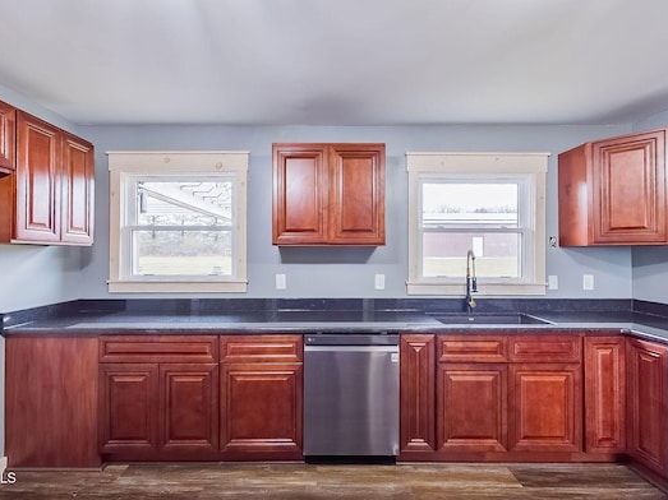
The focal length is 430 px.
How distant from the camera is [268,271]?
3.37 meters

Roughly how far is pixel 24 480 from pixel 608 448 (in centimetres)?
357

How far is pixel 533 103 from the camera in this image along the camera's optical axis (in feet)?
9.58

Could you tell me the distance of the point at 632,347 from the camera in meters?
2.66

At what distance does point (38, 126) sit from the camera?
245 cm

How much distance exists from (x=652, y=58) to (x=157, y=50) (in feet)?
8.36

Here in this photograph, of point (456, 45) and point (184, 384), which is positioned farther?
point (184, 384)

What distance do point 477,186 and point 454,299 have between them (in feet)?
3.01

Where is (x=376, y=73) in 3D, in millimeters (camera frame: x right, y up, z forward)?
(234, 990, 2405)

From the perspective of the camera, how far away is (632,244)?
2.87 meters

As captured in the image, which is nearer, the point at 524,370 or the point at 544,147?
the point at 524,370

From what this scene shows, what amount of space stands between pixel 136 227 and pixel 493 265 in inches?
113

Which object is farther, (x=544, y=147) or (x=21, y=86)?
(x=544, y=147)

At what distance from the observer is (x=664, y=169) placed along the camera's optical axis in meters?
2.72

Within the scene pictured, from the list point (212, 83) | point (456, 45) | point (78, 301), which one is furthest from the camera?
point (78, 301)

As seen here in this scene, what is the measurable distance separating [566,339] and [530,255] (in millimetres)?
876

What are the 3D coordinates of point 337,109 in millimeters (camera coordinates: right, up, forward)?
(25, 983, 2984)

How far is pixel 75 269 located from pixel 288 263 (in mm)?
1653

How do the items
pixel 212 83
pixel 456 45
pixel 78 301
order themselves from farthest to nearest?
1. pixel 78 301
2. pixel 212 83
3. pixel 456 45

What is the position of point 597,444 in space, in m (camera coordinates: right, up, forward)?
(1.64, -1.22, 2.72)

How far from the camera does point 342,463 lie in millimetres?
2735

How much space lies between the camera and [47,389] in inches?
102

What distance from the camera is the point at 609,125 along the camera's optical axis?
11.2ft
